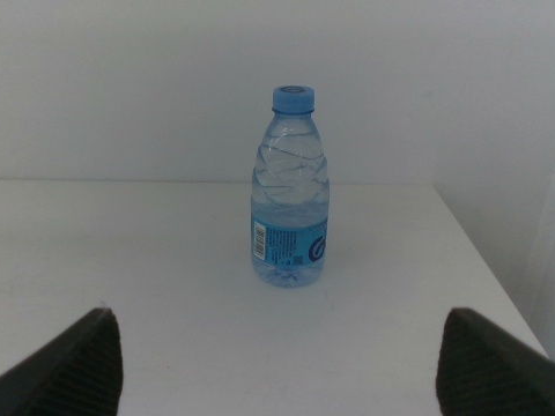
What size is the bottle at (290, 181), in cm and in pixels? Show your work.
Real span ≈ 16.7 cm
Edges: (290, 86), (290, 287)
Apparent span = 287 - 86 = 201 px
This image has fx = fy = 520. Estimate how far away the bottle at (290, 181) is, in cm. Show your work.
Distance = focal length * real span / apparent span = 520 * 16.7 / 201 = 43.2 cm
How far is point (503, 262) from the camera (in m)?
0.705
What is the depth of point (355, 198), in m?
0.614
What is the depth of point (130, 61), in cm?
58.9
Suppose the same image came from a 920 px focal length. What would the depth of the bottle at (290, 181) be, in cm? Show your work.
Distance = focal length * real span / apparent span = 920 * 16.7 / 201 = 76.4 cm
